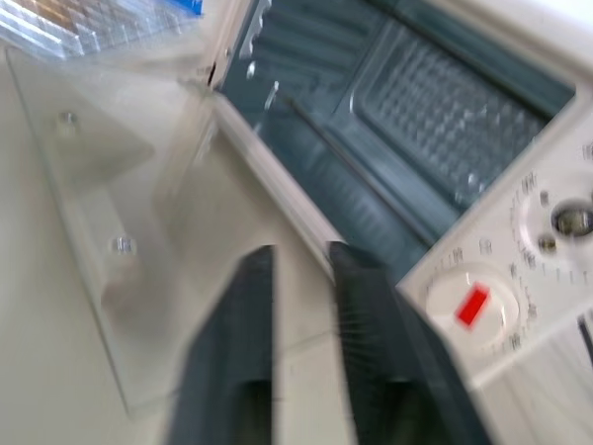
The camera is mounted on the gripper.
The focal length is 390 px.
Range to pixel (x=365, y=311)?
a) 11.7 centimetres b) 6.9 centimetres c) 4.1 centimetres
b
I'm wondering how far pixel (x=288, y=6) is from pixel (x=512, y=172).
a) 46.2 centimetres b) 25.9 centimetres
b
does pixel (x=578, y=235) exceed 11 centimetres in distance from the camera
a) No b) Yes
b
